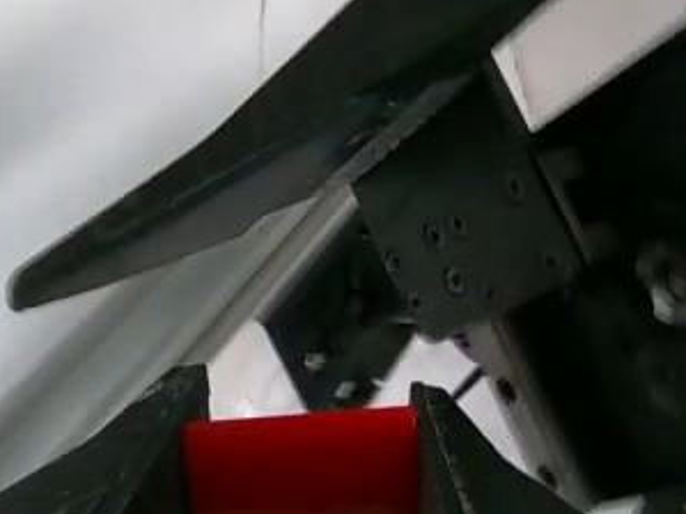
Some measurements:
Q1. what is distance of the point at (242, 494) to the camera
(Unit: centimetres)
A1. 12.2 cm or so.

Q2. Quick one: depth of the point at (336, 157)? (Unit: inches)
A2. I'd estimate 6.4 in.

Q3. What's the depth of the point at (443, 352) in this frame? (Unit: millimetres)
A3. The point at (443, 352) sits about 675 mm away.

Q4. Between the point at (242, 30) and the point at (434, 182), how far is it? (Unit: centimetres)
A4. Estimated: 34.8 cm.

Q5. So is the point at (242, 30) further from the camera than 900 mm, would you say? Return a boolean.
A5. false

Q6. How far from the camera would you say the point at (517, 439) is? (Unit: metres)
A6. That's 0.192 m.

